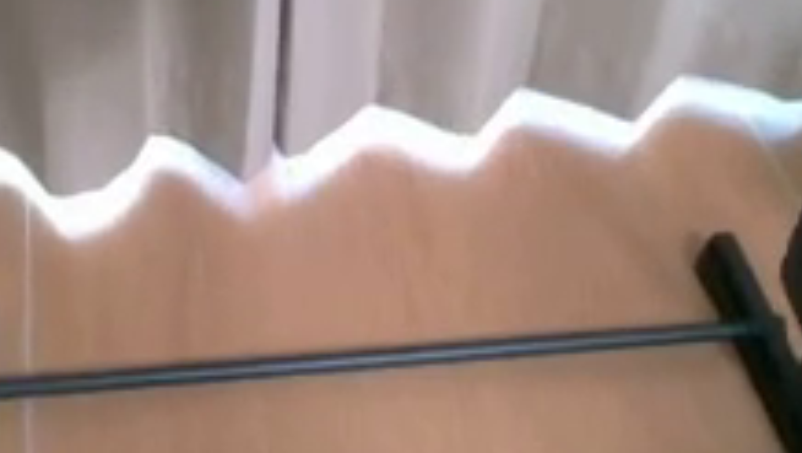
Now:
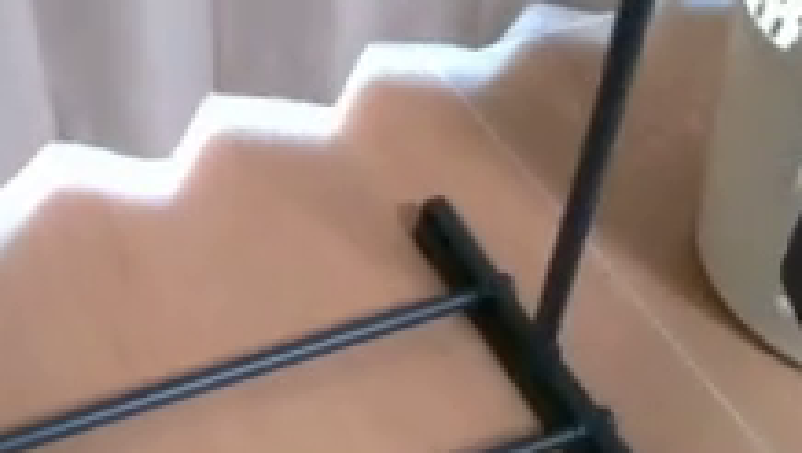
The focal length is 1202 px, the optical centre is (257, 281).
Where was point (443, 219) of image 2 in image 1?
[727, 253]
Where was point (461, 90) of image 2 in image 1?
[764, 137]
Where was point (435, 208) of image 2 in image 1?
[722, 241]
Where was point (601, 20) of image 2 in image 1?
out of view
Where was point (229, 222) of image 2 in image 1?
[523, 215]
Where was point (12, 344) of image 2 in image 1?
[311, 282]
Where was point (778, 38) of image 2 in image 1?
out of view
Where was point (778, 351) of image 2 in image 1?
out of view
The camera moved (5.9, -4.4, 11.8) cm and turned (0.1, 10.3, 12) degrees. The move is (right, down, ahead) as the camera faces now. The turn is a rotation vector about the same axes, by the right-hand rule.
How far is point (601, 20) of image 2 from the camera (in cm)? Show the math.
Same point in image 1: out of view, so can't triangulate
Depth by eye ≈ 144.5 cm
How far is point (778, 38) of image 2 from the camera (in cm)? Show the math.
Same point in image 1: out of view, so can't triangulate
Depth by eye ≈ 94.1 cm
